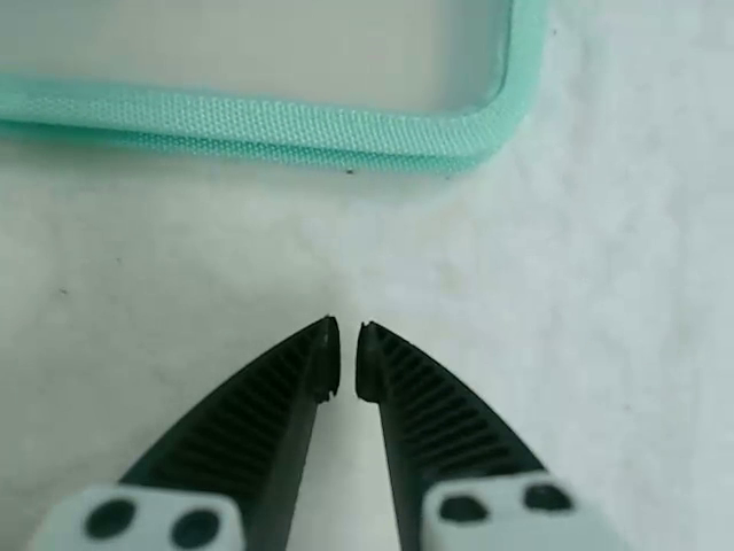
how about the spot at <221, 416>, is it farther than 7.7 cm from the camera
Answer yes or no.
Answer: yes
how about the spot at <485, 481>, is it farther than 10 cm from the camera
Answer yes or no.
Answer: no
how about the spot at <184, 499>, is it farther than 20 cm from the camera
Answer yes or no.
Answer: no
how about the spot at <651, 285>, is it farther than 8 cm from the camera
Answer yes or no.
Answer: yes
